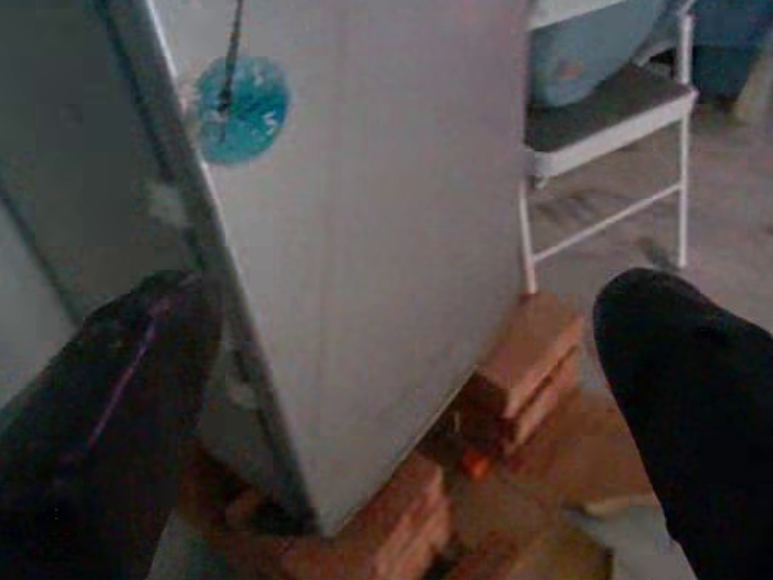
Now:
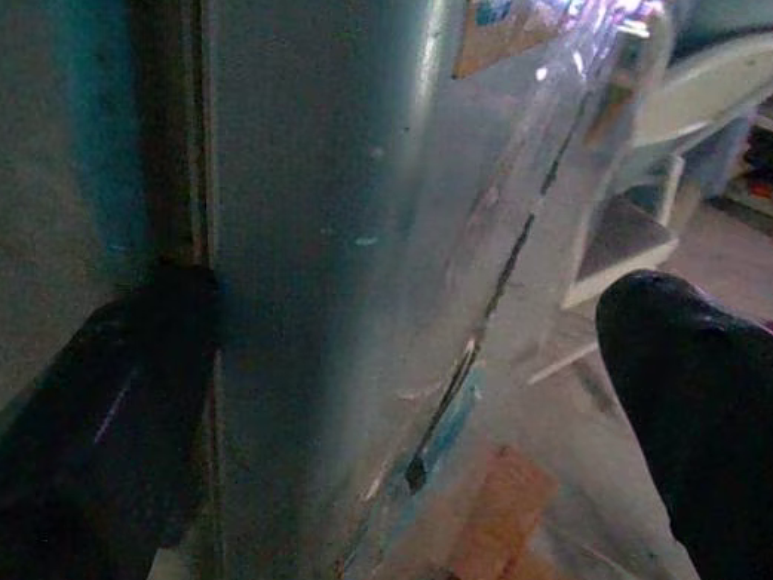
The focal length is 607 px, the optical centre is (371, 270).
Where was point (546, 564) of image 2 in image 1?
[607, 395]
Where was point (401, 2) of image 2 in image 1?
out of view
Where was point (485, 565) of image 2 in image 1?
[520, 374]
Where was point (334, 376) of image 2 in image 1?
[145, 9]
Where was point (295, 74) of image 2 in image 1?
out of view
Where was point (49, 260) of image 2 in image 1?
out of view
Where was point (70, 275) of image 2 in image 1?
out of view
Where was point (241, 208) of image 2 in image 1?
out of view
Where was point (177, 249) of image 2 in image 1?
out of view
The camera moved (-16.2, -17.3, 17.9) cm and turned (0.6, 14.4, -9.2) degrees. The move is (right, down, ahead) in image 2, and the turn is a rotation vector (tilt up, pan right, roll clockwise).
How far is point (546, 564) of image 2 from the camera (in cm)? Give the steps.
Same point in image 1: (607, 395)
Lens distortion: small
With the camera's turn undone = (607, 395) rotated by (-0.6, -14.4, 9.2) degrees = (423, 417)
Shift in y = 417 - 564 = -147 px
Pixels from centre = 417 - 270 = 147 px
Depth = (focal length * move down - pixels from centre * move ahead) / shift = (607 * (-17.3) - 147 * 17.9) / (-147) = (-10501.1 - 2631.3) / (-147) = -13132.4 / (-147) = 89.3 cm
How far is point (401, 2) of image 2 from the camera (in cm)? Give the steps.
Same point in image 1: out of view, so can't triangulate
Depth by eye ≈ 6.6 cm
